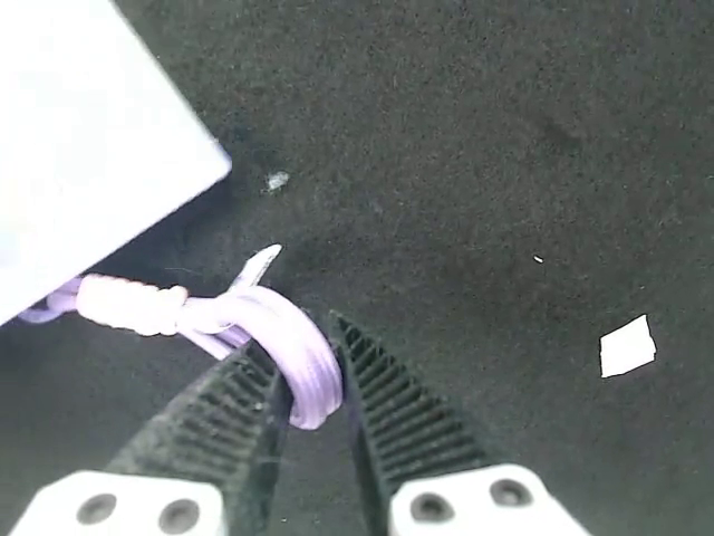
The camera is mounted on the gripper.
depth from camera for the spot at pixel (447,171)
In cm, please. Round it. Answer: 19cm.
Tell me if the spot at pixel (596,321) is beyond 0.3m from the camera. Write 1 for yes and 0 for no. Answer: 0
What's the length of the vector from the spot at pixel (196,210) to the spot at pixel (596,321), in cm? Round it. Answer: roughly 17cm
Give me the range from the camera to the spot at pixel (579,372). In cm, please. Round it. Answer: It's roughly 22cm from the lens.
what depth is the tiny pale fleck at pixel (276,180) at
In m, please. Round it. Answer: Its depth is about 0.18m.
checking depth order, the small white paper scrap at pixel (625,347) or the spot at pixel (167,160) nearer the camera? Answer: Closer: the spot at pixel (167,160)
